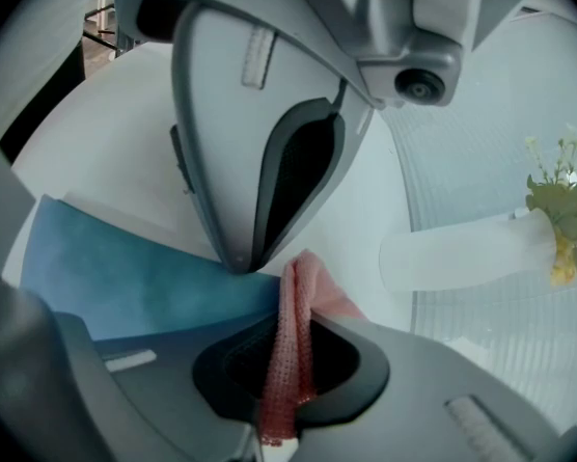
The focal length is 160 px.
lens-to-point at (202, 275) distance: 87 millimeters.
depth to the point at (177, 309): 74 millimeters.
true distance the point at (294, 249) to the point at (427, 281): 206 millimeters.
closer to viewer the point at (427, 281) vs the point at (294, 249): The point at (294, 249).
the point at (333, 232) depth: 178 millimeters.
depth reading for the point at (395, 307): 254 millimeters.
true distance the point at (348, 267) to the point at (333, 232): 49 millimeters.
Distance (the point at (202, 275), the point at (177, 309)): 25 millimeters.
